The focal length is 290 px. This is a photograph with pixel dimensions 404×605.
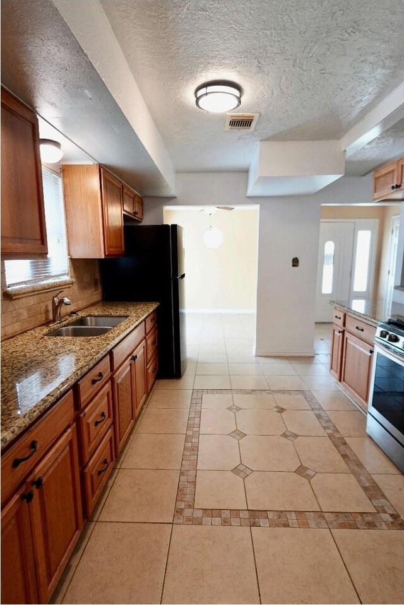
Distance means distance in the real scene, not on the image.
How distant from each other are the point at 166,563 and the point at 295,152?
3.22m

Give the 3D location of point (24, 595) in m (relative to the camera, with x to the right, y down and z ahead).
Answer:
(-0.60, 0.99, 0.98)

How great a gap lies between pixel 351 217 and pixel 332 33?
4758 millimetres

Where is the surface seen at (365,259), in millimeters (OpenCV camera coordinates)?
(3250, -855, 5734)

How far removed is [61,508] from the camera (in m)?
1.22

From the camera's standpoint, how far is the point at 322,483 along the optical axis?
186 cm

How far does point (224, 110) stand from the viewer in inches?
79.9

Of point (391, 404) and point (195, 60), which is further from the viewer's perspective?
point (391, 404)

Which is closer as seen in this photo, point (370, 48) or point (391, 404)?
point (370, 48)

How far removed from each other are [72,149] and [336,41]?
69.0 inches

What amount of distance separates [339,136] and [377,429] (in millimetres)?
2580

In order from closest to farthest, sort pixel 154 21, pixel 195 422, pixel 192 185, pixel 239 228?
pixel 154 21 < pixel 195 422 < pixel 192 185 < pixel 239 228

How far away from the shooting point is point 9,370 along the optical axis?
4.42ft

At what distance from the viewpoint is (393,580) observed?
132cm

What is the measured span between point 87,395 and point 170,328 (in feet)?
6.06

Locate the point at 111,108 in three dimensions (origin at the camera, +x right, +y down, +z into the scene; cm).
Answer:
(-46, -100, 148)

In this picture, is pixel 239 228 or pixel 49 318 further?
pixel 239 228

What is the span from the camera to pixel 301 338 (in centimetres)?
411

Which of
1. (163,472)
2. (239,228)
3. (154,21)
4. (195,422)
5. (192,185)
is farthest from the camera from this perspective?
(239,228)

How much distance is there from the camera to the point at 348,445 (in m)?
2.23

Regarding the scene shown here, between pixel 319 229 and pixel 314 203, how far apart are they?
345 millimetres

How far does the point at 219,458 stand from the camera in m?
2.10

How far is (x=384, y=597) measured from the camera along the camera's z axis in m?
1.25
